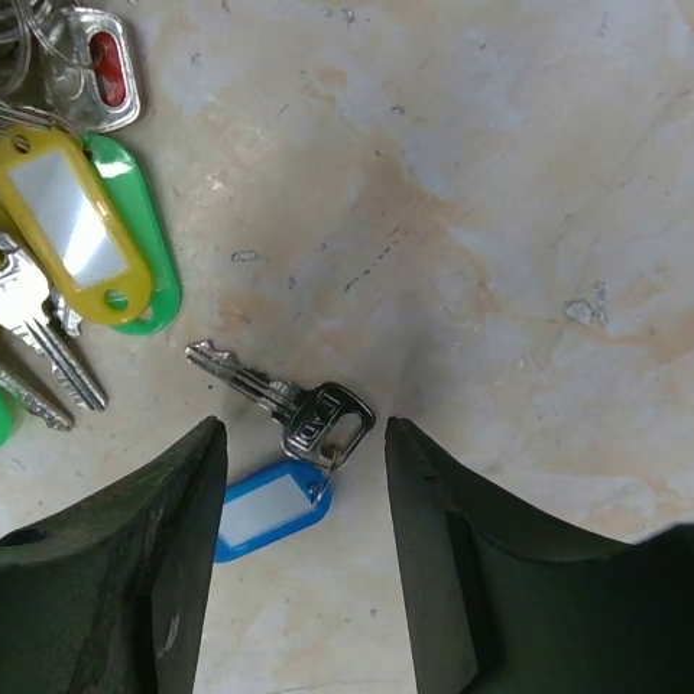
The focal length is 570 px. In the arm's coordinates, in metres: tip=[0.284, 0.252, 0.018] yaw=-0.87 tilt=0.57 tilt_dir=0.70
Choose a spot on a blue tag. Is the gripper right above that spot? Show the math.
Blue tag: pixel (271, 505)
Going straight down, the gripper lands at: (309, 422)
Error right in the image: about -0.011 m
Error up in the image: about -0.027 m
Image right, in the arm's axes = (cos(yaw), sin(yaw)) = (cos(-0.87), sin(-0.87)) = (0.645, -0.764)
Image up, in the arm's axes = (-sin(yaw), cos(yaw)) = (0.764, 0.645)
Move = error right * image right + error up * image up = -0.011 * (0.645, -0.764) + (-0.027) * (0.764, 0.645) = (-0.028, -0.009) m
New position = tip + move = (0.284, 0.252) + (-0.028, -0.009) = (0.256, 0.243) m
Length of the move = sqrt((-0.028)^2 + (-0.009)^2) = 0.029 m
Lined up (within 0.02 m)? 0.029 >= 0.02, so no
